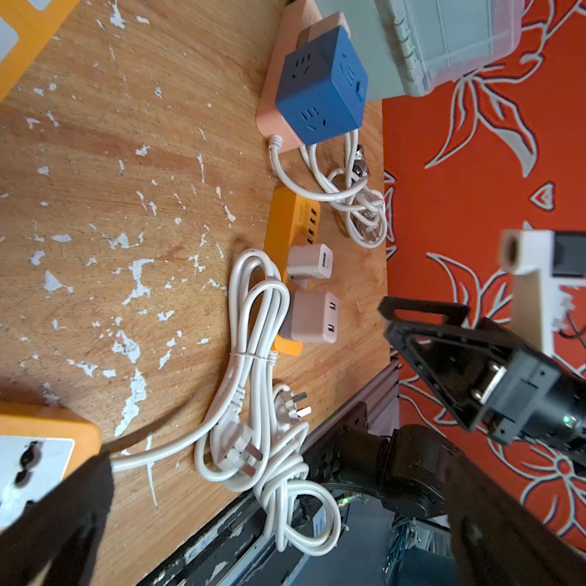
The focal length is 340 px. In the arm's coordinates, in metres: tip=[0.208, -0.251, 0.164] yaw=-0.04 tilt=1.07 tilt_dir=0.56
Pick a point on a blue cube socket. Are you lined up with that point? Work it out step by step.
Blue cube socket: pixel (323, 85)
Going straight down, the gripper lands at: (43, 391)
Gap right in the image ≈ 0.161 m
Gap up in the image ≈ 0.207 m
Image right, in the arm's axes = (cos(yaw), sin(yaw)) = (cos(-0.04), sin(-0.04)) = (0.999, -0.040)
Image up, in the arm's axes = (-sin(yaw), cos(yaw)) = (0.040, 0.999)
Move = gap right · image right + gap up · image up = 0.161 · (0.999, -0.040) + 0.207 · (0.040, 0.999) = (0.169, 0.200) m
New position = tip + move = (0.208, -0.251) + (0.169, 0.200) = (0.377, -0.051) m
Distance to move = √(0.169² + 0.200²) = 0.262 m
Lined up (within 0.02 m)? 0.262 ≥ 0.02, so no
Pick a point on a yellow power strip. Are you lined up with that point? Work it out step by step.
Yellow power strip: pixel (293, 212)
Going straight down, the gripper lands at: (43, 391)
Gap right in the image ≈ 0.202 m
Gap up in the image ≈ 0.125 m
Image right, in the arm's axes = (cos(yaw), sin(yaw)) = (cos(-0.04), sin(-0.04)) = (0.999, -0.040)
Image up, in the arm's axes = (-sin(yaw), cos(yaw)) = (0.040, 0.999)
Move = gap right · image right + gap up · image up = 0.202 · (0.999, -0.040) + 0.125 · (0.040, 0.999) = (0.207, 0.117) m
New position = tip + move = (0.208, -0.251) + (0.207, 0.117) = (0.415, -0.134) m
Distance to move = √(0.207² + 0.117²) = 0.238 m
Lined up (within 0.02 m)? 0.238 ≥ 0.02, so no
